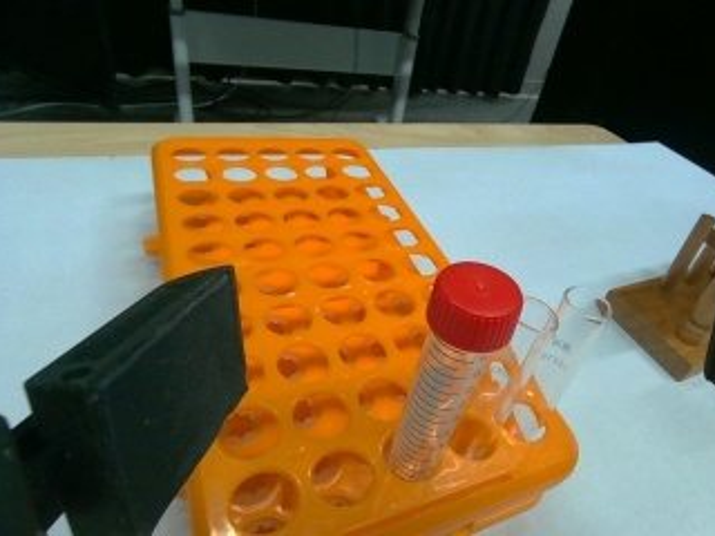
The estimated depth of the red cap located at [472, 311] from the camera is 0.101 meters.
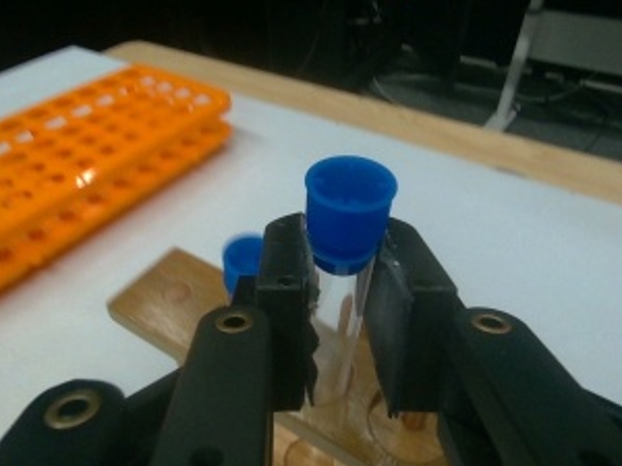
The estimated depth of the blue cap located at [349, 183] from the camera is 0.071 meters.
